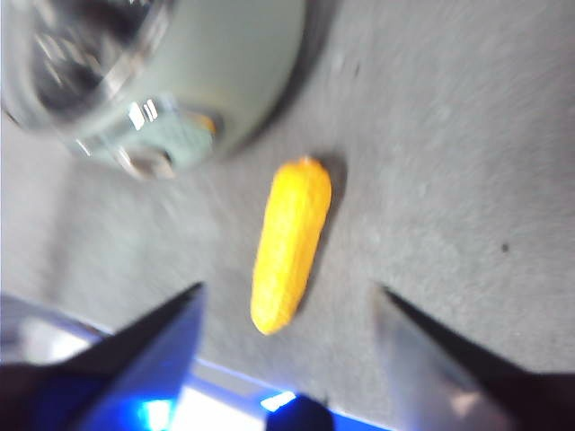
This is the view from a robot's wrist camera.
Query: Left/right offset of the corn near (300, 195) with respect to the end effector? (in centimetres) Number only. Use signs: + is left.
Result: -0.4
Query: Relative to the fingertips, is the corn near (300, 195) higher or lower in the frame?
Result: higher
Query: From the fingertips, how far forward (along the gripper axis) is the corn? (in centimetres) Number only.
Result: 16.6
